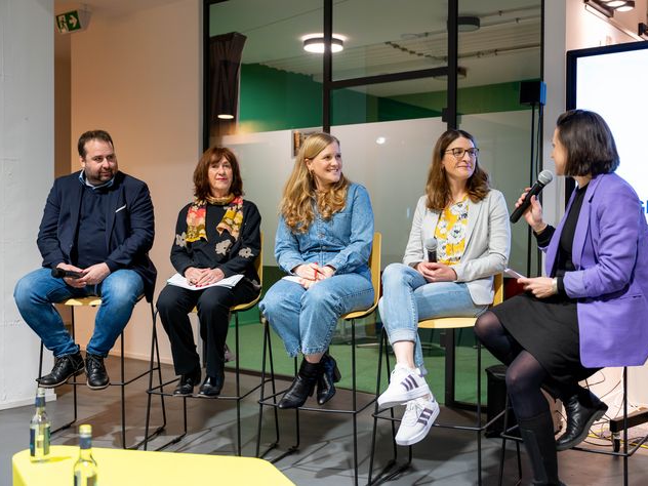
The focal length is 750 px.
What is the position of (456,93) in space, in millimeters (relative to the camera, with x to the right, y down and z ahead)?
(801, -900, 4522)

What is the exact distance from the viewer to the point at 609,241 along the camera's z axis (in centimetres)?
265

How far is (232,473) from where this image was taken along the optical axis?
2088 mm

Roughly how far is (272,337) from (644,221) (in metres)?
3.23

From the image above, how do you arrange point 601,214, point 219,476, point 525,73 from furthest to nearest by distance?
point 525,73, point 601,214, point 219,476

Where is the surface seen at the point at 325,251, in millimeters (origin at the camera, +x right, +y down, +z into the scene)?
(7, 42, 3590)

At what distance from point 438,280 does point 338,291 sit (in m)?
0.43

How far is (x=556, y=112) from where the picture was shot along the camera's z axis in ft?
13.3

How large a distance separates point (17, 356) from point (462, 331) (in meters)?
2.75

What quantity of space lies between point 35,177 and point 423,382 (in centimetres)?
302

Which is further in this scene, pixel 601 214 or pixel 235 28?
pixel 235 28

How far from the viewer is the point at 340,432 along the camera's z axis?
4035 millimetres

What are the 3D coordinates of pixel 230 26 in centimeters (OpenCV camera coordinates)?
(-72, -166, 574)

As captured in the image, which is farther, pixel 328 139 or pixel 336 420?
pixel 336 420

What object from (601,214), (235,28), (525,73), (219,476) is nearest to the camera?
(219,476)

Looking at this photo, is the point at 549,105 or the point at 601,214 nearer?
the point at 601,214

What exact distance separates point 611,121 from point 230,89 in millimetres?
3010

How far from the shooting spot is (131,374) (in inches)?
219

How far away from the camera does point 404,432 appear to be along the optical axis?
2892 millimetres

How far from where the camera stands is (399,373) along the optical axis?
294 cm

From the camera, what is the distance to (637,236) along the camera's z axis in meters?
2.67

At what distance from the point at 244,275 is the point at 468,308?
1.15 metres

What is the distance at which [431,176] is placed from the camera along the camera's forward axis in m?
3.50
